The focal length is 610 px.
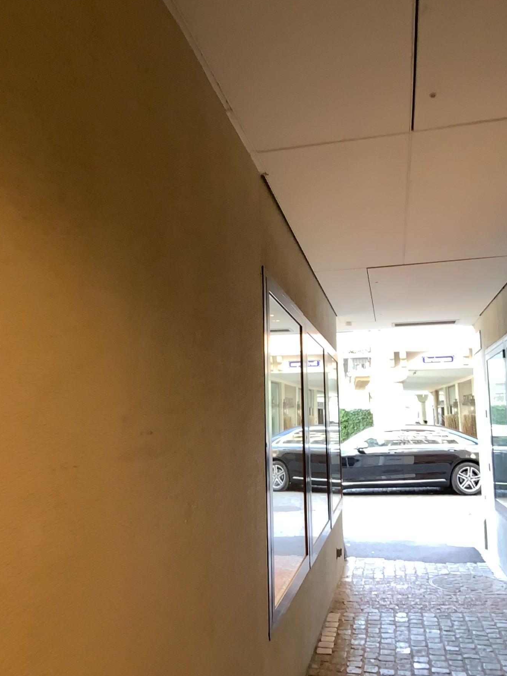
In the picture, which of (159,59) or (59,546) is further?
(159,59)

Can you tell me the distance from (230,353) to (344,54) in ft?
3.38

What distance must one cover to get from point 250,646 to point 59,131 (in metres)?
1.91

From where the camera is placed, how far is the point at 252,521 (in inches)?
92.3

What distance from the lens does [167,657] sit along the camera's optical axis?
1470mm

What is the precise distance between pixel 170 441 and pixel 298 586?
2258 mm

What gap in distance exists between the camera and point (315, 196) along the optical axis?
307cm

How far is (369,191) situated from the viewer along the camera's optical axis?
9.81 ft

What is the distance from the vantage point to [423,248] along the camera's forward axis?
4.02 meters

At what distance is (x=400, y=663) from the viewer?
370 cm

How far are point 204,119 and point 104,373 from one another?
1.10m

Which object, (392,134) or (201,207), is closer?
(201,207)

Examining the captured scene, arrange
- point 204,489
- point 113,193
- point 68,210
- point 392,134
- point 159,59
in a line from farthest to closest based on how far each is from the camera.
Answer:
point 392,134 → point 204,489 → point 159,59 → point 113,193 → point 68,210

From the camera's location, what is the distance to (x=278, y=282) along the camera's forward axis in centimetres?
331

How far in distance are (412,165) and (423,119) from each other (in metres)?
0.41

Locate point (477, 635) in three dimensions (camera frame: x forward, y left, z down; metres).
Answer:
(4.19, -1.54, 2.04)

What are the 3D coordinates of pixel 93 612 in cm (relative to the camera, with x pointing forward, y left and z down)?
(113, 30, 51)

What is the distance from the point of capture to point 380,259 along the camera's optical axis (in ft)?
14.2

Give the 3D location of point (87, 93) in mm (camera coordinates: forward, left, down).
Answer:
(1221, 329, -485)

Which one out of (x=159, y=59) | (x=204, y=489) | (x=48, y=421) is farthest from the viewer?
(x=204, y=489)

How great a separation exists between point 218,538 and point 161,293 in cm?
85

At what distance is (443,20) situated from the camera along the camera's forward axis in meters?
1.73
